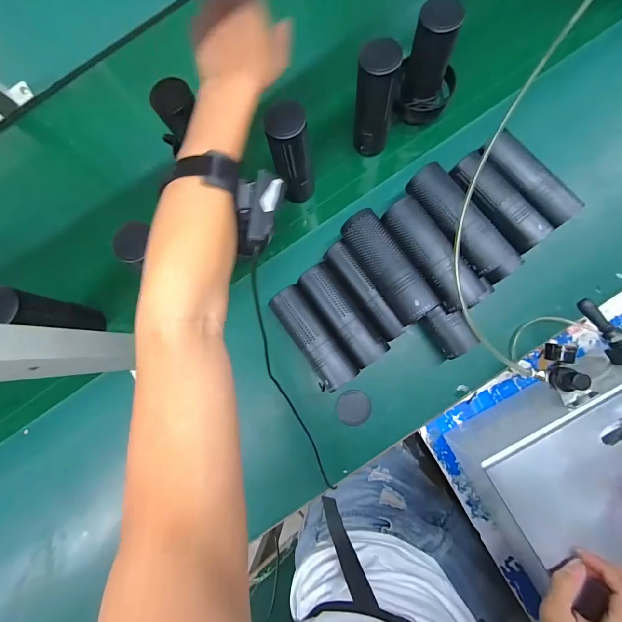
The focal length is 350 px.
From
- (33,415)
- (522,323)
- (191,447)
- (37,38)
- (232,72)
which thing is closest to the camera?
(191,447)

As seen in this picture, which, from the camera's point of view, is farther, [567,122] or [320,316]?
[567,122]

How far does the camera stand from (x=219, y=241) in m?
0.291

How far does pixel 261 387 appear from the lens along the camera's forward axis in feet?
1.806

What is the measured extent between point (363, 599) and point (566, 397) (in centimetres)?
33.2

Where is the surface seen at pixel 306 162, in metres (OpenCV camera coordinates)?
(-0.006, -0.228, 0.539)

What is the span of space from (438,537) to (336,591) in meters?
0.187

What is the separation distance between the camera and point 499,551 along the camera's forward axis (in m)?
0.515

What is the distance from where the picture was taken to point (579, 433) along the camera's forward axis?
1.238 ft

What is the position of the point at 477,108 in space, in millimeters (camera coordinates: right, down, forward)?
(305, -372, 647)

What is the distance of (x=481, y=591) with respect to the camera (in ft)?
1.708

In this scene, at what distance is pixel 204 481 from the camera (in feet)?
0.695

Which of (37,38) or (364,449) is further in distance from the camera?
(37,38)

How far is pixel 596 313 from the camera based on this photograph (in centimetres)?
43.6

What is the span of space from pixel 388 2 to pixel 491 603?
3.298ft

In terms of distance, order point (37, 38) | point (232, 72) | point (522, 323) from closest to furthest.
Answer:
point (232, 72) < point (522, 323) < point (37, 38)

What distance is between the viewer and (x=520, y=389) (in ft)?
1.762

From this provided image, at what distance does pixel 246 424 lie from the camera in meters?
0.546

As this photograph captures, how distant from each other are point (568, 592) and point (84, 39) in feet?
4.670

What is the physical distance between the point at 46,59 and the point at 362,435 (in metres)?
1.185

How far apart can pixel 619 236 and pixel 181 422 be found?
2.134ft

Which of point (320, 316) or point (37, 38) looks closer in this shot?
point (320, 316)

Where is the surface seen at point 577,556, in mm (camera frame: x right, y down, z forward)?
(267, 246, 353)
